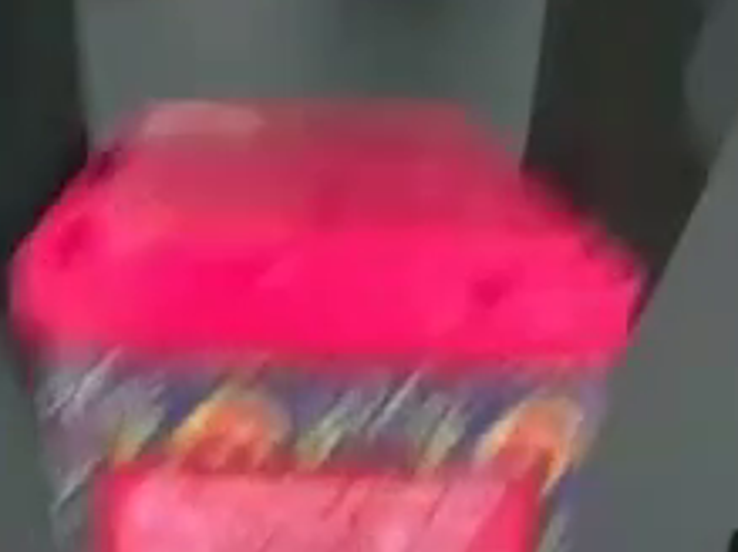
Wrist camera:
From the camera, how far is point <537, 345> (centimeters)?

8.2 centimeters

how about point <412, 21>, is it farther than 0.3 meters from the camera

yep

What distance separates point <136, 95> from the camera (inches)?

18.0 inches

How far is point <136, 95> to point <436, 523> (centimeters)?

39.6 centimeters

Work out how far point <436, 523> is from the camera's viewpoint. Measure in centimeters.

8.5 centimeters

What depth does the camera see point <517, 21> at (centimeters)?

47.6 centimeters

